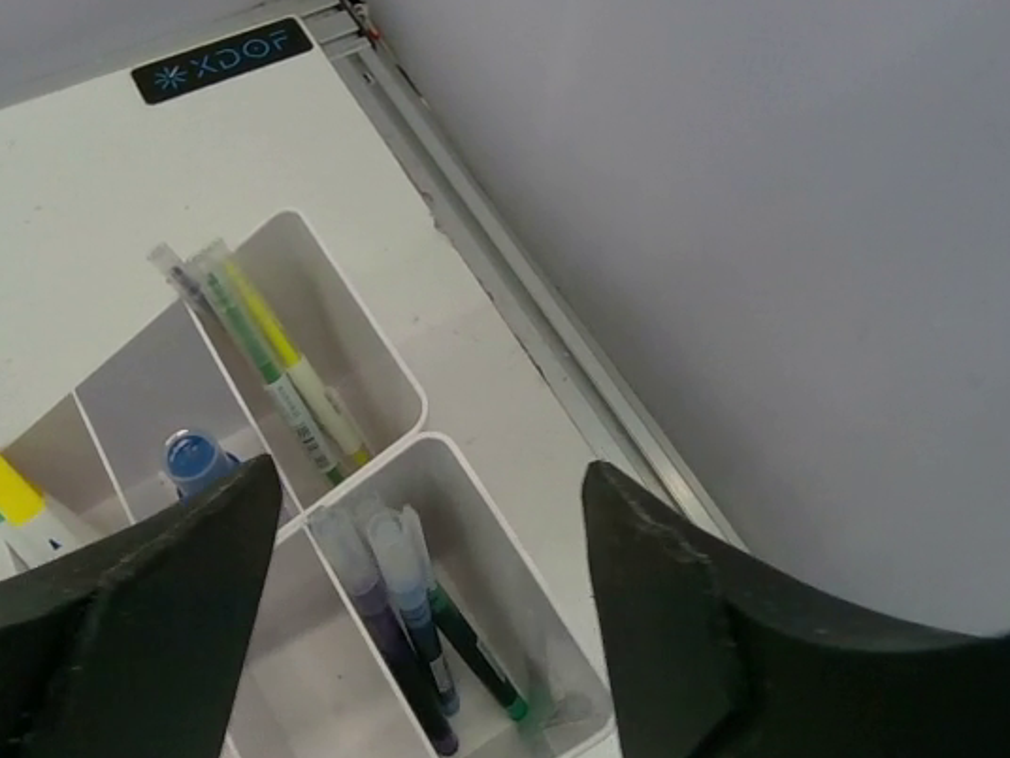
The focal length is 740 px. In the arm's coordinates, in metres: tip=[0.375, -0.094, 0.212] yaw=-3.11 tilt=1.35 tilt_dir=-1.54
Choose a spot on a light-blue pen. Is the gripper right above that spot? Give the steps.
Light-blue pen: pixel (390, 545)
Going straight down, the gripper lands at: (432, 582)
Gap right in the picture ≈ -0.013 m
Gap up in the picture ≈ 0.006 m
Picture right, in the arm's axes = (cos(yaw), sin(yaw)) = (cos(-3.11), sin(-3.11)) = (-1.000, -0.032)
Picture up, in the arm's axes = (-sin(yaw), cos(yaw)) = (0.032, -1.000)
Move = gap right * picture right + gap up * picture up = -0.013 * (-1.000, -0.032) + 0.006 * (0.032, -1.000) = (0.013, -0.006) m
Target = tip + move = (0.375, -0.094) + (0.013, -0.006) = (0.388, -0.100) m
Distance to move = sqrt(0.013^2 + (-0.006)^2) = 0.014 m
Lined up (within 0.02 m)? 0.014 < 0.02, so yes
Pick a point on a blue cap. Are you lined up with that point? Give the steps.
Blue cap: pixel (198, 461)
Going straight down, the gripper lands at: (432, 582)
Gap right in the picture ≈ -0.068 m
Gap up in the picture ≈ 0.026 m
Picture right, in the arm's axes = (cos(yaw), sin(yaw)) = (cos(-3.11), sin(-3.11)) = (-1.000, -0.032)
Picture up, in the arm's axes = (-sin(yaw), cos(yaw)) = (0.032, -1.000)
Move = gap right * picture right + gap up * picture up = -0.068 * (-1.000, -0.032) + 0.026 * (0.032, -1.000) = (0.069, -0.024) m
Target = tip + move = (0.375, -0.094) + (0.069, -0.024) = (0.444, -0.118) m
Distance to move = sqrt(0.069^2 + (-0.024)^2) = 0.073 m
Lined up (within 0.02 m)? 0.073 >= 0.02, so no
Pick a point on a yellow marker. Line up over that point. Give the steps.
Yellow marker: pixel (323, 400)
Going straight down, the gripper lands at: (432, 582)
Gap right in the picture ≈ -0.045 m
Gap up in the picture ≈ 0.074 m
Picture right, in the arm's axes = (cos(yaw), sin(yaw)) = (cos(-3.11), sin(-3.11)) = (-1.000, -0.032)
Picture up, in the arm's axes = (-sin(yaw), cos(yaw)) = (0.032, -1.000)
Move = gap right * picture right + gap up * picture up = -0.045 * (-1.000, -0.032) + 0.074 * (0.032, -1.000) = (0.047, -0.073) m
Target = tip + move = (0.375, -0.094) + (0.047, -0.073) = (0.422, -0.167) m
Distance to move = sqrt(0.047^2 + (-0.073)^2) = 0.087 m
Lined up before the move (within 0.02 m)? 0.087 >= 0.02, so no
